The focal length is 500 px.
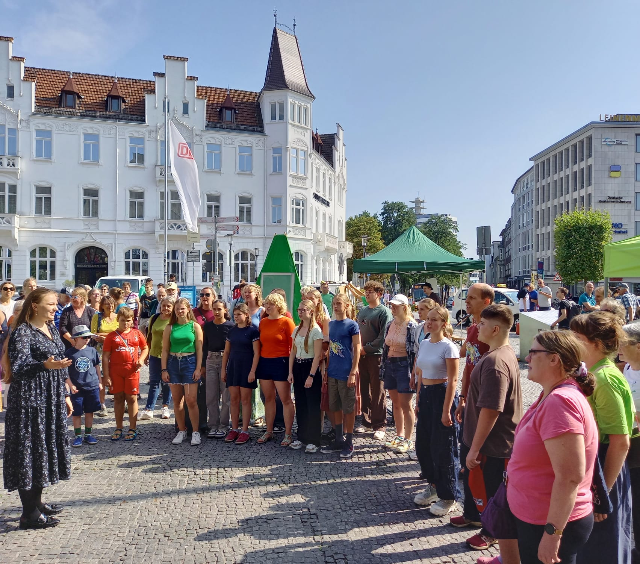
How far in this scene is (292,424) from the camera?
21.4 feet

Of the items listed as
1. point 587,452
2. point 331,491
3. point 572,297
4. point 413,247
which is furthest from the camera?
point 572,297

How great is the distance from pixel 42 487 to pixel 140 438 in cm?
255

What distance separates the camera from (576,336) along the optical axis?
2867 mm

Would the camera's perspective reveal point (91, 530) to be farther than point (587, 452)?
Yes

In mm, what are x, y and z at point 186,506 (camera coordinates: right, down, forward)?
(-1228, 2064, 4586)

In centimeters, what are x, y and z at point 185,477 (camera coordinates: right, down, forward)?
(-142, 208, 529)

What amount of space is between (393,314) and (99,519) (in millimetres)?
3832

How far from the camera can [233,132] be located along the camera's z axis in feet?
115

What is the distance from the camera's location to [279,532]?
13.4ft

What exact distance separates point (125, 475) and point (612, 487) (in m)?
4.62

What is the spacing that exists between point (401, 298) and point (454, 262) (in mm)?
6372

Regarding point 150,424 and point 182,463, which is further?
point 150,424

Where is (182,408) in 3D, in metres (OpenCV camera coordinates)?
(-1.83, 1.69, 6.62)

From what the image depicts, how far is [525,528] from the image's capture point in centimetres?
249

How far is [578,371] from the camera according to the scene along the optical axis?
246 cm

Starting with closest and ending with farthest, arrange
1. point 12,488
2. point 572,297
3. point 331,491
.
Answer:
point 12,488 → point 331,491 → point 572,297

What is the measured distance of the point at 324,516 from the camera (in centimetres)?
437

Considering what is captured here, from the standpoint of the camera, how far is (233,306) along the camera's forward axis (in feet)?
28.6

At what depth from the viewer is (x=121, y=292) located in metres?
8.33

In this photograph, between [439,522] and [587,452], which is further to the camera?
[439,522]

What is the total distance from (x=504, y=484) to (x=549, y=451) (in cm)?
55

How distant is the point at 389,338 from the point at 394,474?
1.58 m
